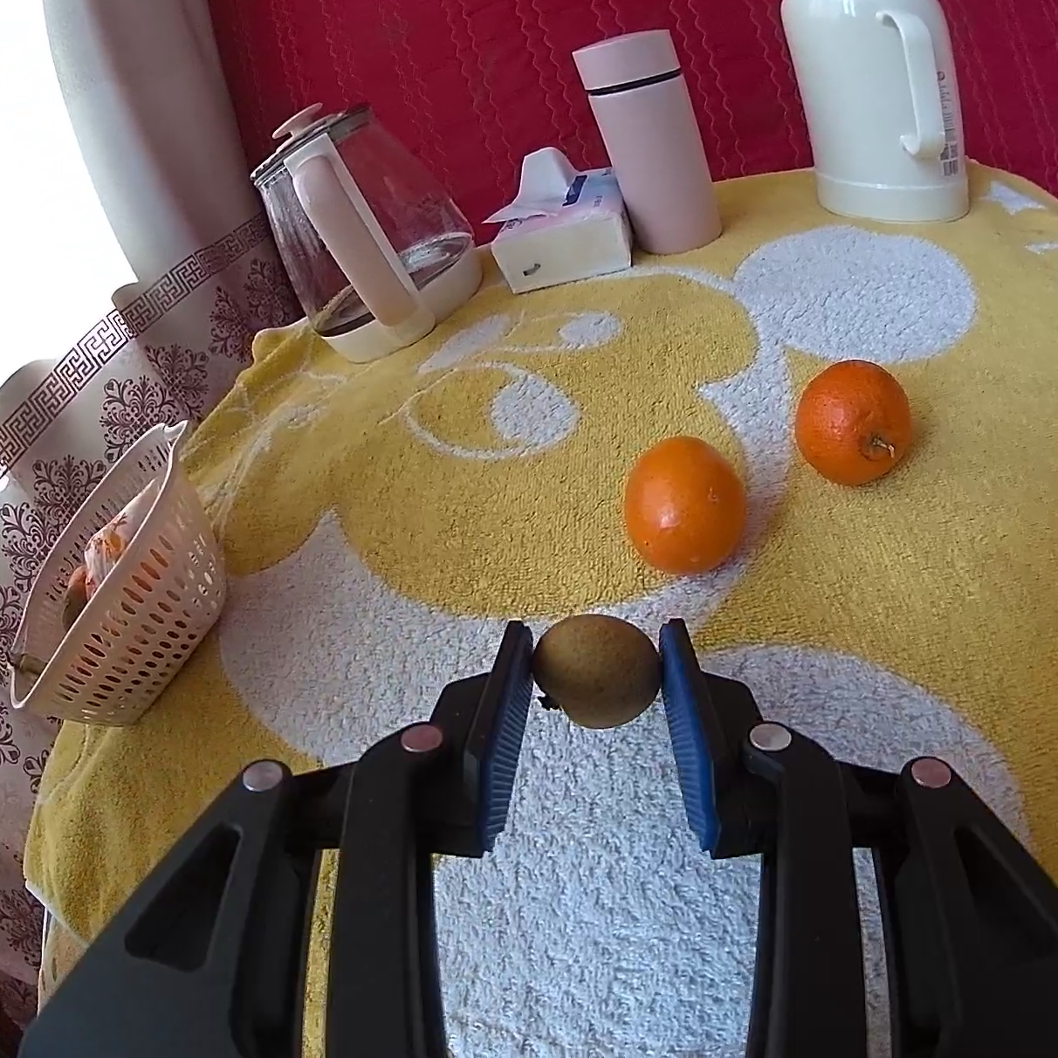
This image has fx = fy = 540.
With a depth crop keeping only points closer than some threshold, which of the brown kiwi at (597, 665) or the pink bottle at (631, 74) could be kept while the other is removed?

the brown kiwi

If a ripple spread out evenly in all directions from the camera, which object would it pass first, the pink bottle at (631, 74) or the brown kiwi?

the brown kiwi

